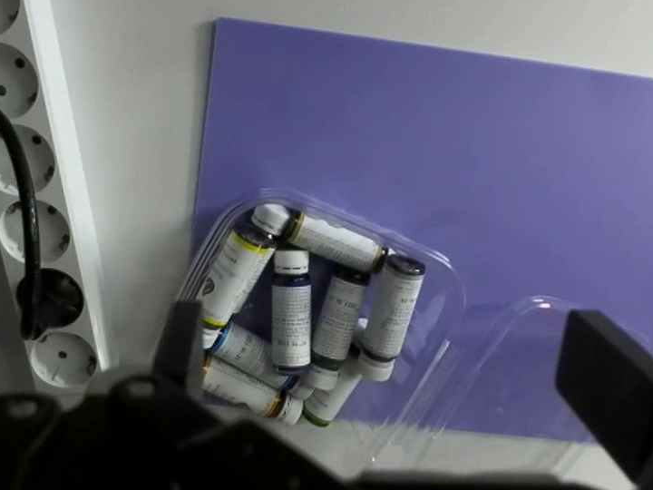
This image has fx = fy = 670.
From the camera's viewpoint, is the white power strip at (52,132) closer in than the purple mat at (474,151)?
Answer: Yes
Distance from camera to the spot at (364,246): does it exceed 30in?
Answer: No
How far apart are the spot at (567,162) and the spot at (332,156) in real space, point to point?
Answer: About 5.7in
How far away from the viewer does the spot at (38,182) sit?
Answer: About 14.2in
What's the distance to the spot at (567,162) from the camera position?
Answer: About 16.8in
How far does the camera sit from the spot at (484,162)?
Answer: About 16.5in
